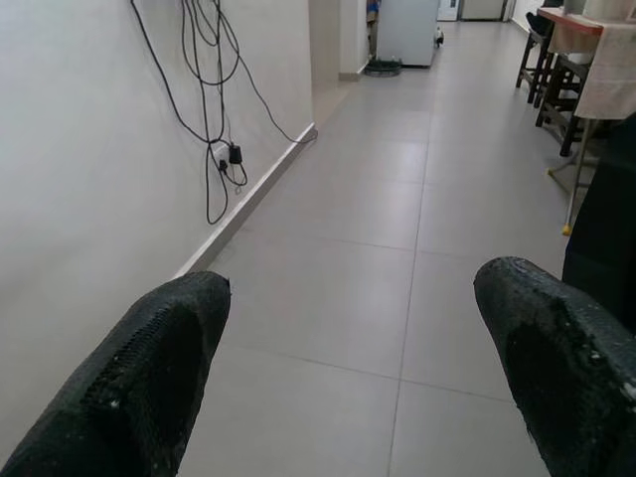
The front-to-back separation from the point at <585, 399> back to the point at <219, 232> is 49.6 inches.
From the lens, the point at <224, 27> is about 46.8 inches away.
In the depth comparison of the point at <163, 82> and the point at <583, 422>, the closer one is the point at <583, 422>.
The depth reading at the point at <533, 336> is 3.0 inches.
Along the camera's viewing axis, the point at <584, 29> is 40.6 inches out.
